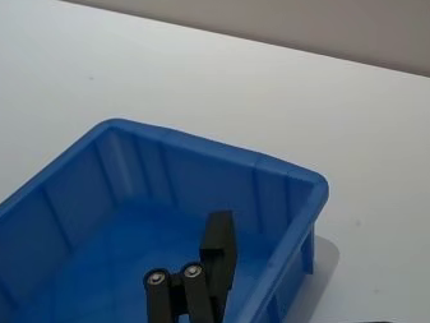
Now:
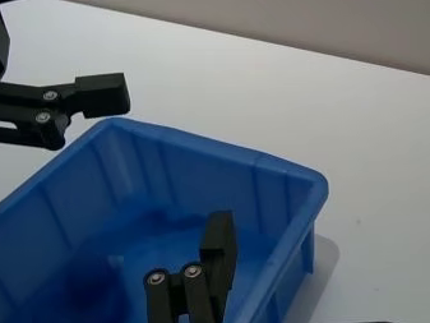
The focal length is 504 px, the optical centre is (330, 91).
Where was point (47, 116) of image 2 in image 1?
moved
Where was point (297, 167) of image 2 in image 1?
[298, 168]
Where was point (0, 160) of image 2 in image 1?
[0, 160]
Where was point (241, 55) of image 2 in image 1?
[241, 56]
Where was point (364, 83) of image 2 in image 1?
[363, 84]
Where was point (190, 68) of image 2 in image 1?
[190, 69]
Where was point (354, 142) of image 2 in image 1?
[353, 143]
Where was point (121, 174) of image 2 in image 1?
[122, 174]
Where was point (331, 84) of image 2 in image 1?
[330, 86]
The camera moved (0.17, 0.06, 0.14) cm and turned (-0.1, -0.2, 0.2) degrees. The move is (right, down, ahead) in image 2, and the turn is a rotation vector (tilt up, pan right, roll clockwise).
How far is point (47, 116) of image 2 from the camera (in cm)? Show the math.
In image 1: it moved, so can't triangulate
Estimated depth ≈ 21.5 cm
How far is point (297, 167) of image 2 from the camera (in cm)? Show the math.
In image 1: (298, 168)
Lens distortion: small
Corrected for the turn = (298, 168) rotated by (0.1, 0.2, -0.2) degrees = (300, 167)
Shift in x = 300 − 297 = 3 px, too small to triangulate
Estimated depth ≈ 31.7 cm
